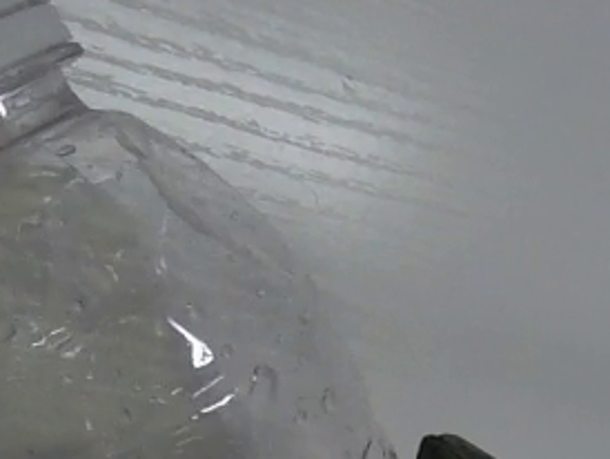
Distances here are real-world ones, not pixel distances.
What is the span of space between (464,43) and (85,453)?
112mm

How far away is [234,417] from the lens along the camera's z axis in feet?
0.53

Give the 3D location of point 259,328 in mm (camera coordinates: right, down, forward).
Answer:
(-9, 19, 166)

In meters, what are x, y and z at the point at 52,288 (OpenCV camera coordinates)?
(-0.043, 0.010, 0.145)

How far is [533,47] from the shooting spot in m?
0.20

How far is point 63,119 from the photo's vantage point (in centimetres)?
15.2

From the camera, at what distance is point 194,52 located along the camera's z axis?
162 millimetres

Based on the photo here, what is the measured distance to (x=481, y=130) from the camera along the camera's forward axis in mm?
192

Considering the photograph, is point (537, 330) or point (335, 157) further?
point (537, 330)

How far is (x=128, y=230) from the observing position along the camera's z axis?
15.3 cm

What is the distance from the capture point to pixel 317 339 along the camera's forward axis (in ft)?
0.58

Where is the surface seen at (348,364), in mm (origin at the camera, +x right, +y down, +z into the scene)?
(9, 28, 180)

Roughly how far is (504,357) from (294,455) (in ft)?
0.18

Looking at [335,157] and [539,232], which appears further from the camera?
[539,232]

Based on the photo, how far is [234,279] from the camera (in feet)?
0.54

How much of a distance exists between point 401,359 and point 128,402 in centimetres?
6.3

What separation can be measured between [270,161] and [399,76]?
0.109 feet

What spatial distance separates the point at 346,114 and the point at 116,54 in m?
0.05

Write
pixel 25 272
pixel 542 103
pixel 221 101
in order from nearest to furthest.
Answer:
1. pixel 25 272
2. pixel 221 101
3. pixel 542 103

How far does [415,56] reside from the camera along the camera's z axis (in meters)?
0.18

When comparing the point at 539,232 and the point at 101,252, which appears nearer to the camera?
the point at 101,252

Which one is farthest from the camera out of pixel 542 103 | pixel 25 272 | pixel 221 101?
pixel 542 103

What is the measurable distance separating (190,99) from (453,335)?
0.08m
